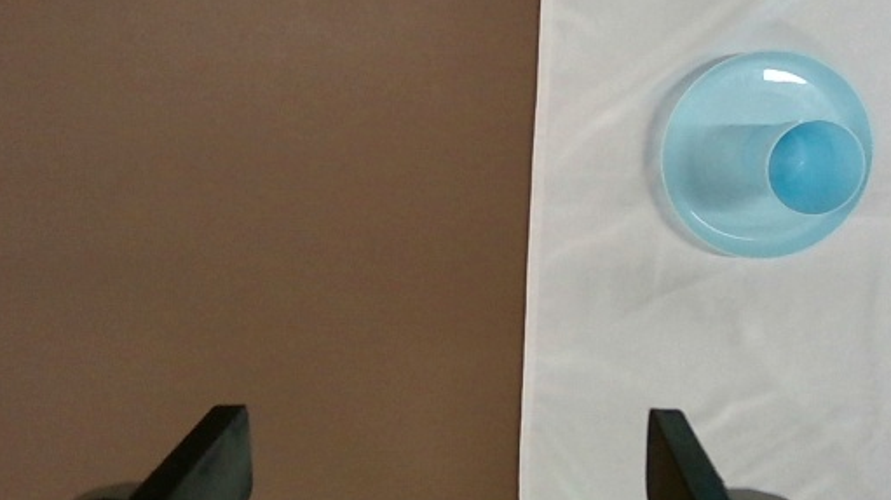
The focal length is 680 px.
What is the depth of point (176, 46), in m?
0.607
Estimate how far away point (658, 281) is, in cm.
62.4
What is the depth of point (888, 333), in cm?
62.4
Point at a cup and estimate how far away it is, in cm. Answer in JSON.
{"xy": [816, 166], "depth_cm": 55.7}
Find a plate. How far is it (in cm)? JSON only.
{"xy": [722, 176], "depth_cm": 60.0}
